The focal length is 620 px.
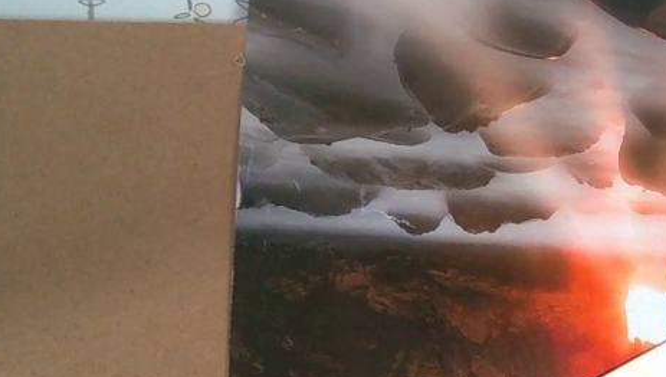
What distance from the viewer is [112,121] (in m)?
0.212

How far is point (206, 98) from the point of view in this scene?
218mm

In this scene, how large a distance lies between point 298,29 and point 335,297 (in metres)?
0.095

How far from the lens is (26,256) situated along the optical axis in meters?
0.199

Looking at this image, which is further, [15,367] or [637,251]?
[637,251]

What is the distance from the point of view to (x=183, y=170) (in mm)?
210

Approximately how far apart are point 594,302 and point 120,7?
195mm

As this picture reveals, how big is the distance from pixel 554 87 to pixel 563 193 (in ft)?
0.138

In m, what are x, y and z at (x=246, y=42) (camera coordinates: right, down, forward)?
(-0.029, -0.050, 0.224)

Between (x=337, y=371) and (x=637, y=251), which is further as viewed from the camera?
(x=637, y=251)

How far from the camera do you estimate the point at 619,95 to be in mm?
236

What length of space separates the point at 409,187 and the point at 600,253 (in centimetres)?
7.6

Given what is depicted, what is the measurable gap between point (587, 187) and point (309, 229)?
0.105 meters

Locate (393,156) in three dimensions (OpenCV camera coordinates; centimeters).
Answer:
(2.2, -1.1, 21.9)

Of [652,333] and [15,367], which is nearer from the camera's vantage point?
[15,367]

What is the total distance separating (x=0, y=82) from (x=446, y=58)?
14.7 centimetres

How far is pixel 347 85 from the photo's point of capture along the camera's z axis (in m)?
0.224

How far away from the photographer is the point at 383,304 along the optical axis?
0.206m

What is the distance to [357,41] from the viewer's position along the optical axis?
0.229 metres

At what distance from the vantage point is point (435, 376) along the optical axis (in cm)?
20.2

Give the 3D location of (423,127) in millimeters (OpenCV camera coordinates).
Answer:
(33, -22, 223)
